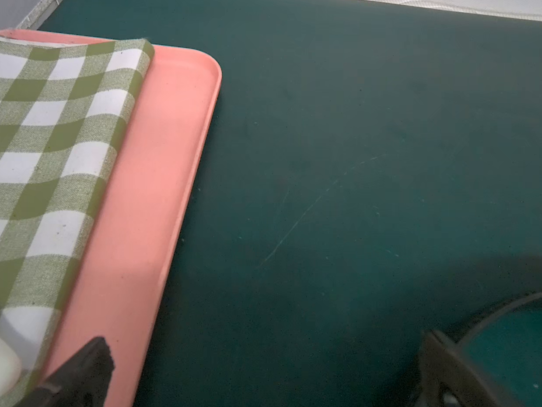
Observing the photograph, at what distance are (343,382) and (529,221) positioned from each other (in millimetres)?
157

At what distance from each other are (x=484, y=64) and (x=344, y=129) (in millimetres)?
176

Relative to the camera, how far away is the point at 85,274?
150 millimetres

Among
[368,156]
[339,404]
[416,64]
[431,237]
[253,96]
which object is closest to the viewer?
[339,404]

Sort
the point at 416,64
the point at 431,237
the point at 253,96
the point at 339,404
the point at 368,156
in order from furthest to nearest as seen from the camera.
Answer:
the point at 416,64 > the point at 253,96 > the point at 368,156 > the point at 431,237 > the point at 339,404

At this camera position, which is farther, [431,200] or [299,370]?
[431,200]

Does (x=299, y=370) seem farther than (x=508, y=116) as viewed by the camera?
No

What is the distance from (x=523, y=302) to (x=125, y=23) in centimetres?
37.3

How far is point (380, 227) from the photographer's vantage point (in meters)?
0.185

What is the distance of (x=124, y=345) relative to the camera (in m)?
0.136

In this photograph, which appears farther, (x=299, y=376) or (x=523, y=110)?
(x=523, y=110)

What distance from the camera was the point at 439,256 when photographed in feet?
0.588

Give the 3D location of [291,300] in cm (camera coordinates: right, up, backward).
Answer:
(1.1, -4.8, -15.9)

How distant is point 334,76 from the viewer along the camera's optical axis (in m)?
0.259

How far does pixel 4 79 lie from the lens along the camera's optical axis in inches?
8.51

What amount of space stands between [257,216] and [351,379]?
9.2 cm

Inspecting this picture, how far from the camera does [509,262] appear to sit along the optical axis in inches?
7.14

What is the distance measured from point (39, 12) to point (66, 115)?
0.252m

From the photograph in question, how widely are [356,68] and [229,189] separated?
0.555 feet

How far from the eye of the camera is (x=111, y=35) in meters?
0.268

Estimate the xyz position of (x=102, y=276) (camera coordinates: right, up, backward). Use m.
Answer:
(-0.088, -0.036, -0.150)

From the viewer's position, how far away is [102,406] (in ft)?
0.218

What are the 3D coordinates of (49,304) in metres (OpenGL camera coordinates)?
(-0.105, -0.045, -0.135)
